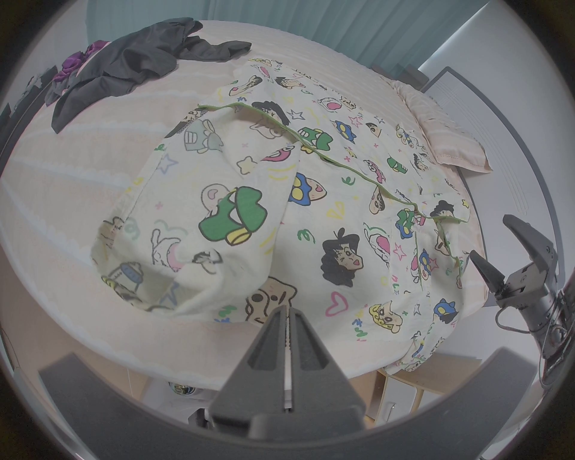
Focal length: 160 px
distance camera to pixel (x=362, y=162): 195 mm.
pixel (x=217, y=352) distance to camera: 95 mm.
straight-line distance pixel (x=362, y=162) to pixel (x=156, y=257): 256 mm.
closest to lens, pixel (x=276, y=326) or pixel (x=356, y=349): Pixel (x=276, y=326).
